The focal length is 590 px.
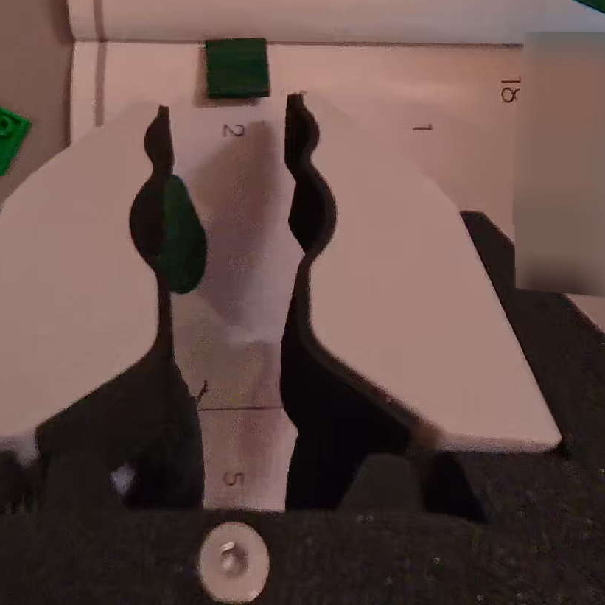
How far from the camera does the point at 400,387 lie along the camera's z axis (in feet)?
0.241

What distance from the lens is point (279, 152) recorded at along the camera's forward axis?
0.152 meters

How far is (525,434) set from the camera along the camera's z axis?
72 millimetres

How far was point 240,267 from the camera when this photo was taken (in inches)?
6.27

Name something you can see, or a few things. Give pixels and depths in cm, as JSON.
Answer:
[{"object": "dark green tile", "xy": [236, 70], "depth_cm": 14.1}]

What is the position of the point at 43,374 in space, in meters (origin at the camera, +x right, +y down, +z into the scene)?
(-0.030, 0.008, 0.070)

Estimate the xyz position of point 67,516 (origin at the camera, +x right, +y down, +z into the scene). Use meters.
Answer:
(-0.022, 0.018, 0.057)

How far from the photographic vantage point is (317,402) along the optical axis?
0.078m

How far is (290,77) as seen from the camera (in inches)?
5.81

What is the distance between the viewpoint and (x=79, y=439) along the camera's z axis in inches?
2.71

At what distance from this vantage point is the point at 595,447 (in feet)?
0.235
